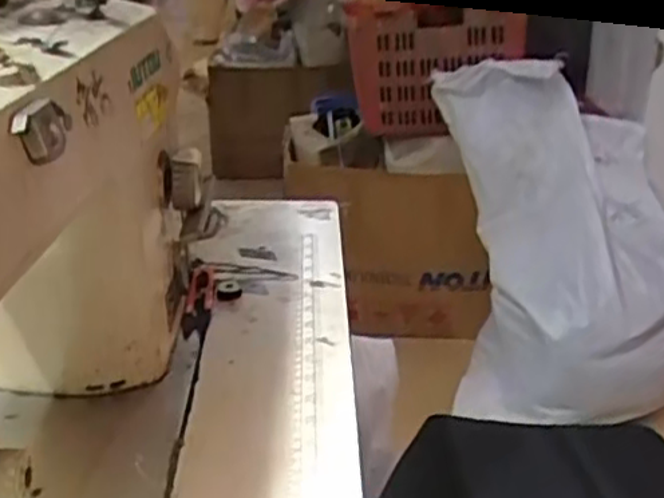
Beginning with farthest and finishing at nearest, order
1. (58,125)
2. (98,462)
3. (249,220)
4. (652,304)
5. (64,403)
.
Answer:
(652,304) → (249,220) → (64,403) → (98,462) → (58,125)

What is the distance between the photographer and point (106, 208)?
1.489 ft

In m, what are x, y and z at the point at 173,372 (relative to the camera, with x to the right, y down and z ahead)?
(-0.113, 0.088, 0.578)

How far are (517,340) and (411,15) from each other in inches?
25.26

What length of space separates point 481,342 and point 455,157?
0.39m

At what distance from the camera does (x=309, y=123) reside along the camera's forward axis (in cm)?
171.6

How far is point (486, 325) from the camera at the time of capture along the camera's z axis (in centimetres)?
166.6

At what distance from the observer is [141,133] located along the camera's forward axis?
518 mm

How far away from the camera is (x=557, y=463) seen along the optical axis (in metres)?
0.92

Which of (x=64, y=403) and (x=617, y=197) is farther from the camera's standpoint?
(x=617, y=197)

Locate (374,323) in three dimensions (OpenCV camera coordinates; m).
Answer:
(0.089, 0.156, 1.706)

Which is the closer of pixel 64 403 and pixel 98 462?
pixel 98 462

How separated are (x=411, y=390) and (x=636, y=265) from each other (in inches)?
19.87

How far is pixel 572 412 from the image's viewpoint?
1.46 m

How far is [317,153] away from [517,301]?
1.642 feet

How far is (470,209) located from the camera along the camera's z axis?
2028 mm

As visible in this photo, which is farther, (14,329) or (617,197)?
(617,197)

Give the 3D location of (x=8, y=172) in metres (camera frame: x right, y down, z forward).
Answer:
(-0.135, -0.032, 0.339)

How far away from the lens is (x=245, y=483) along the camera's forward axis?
0.48 m

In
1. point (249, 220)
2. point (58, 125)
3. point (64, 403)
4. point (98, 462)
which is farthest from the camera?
point (249, 220)

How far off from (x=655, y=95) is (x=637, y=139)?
9.7 cm

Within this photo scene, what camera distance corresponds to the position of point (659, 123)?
62.23 inches

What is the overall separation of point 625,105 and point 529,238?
39.7 cm
